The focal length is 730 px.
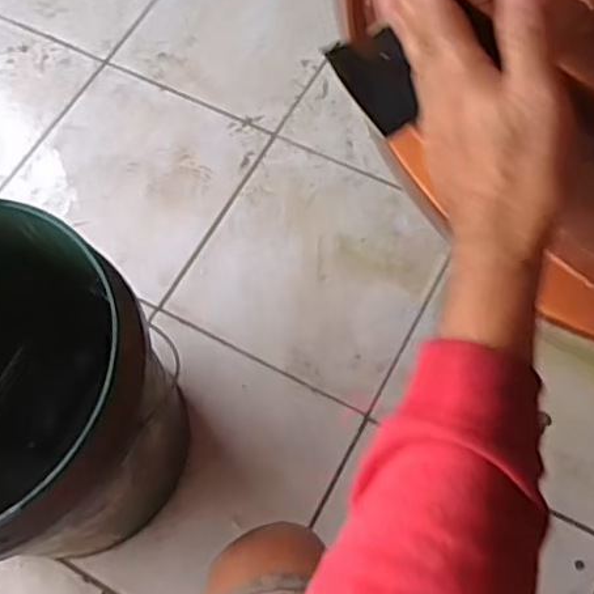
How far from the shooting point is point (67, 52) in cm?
114.1

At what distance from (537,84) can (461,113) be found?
3.9 cm

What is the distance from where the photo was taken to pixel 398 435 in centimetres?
34.4

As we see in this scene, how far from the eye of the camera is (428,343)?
0.357 meters

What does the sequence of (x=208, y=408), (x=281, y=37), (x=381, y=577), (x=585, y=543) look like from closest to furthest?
(x=381, y=577)
(x=585, y=543)
(x=208, y=408)
(x=281, y=37)

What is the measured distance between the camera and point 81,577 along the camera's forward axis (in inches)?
33.10

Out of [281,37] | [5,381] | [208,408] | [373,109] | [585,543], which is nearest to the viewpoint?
[373,109]

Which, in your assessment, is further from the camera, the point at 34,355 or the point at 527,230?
the point at 34,355

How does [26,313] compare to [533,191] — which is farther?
[26,313]

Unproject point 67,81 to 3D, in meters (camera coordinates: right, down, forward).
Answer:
(-0.342, -0.327, 1.117)

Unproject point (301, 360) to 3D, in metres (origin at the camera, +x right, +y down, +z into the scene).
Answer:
(0.009, 0.077, 0.914)

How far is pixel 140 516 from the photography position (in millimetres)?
840

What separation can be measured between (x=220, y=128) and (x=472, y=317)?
78.1 centimetres

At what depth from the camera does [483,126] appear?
0.338m

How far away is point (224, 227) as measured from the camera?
39.29 inches

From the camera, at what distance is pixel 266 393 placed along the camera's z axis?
901 millimetres

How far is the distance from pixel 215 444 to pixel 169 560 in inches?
5.35

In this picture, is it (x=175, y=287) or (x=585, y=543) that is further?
(x=175, y=287)

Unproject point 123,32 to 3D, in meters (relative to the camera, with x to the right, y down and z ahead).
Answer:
(-0.266, -0.415, 1.147)

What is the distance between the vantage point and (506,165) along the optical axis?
33.3 centimetres

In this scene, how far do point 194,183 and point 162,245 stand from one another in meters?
0.103

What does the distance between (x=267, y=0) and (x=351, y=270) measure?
1.573 feet

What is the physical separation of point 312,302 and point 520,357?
0.615 m
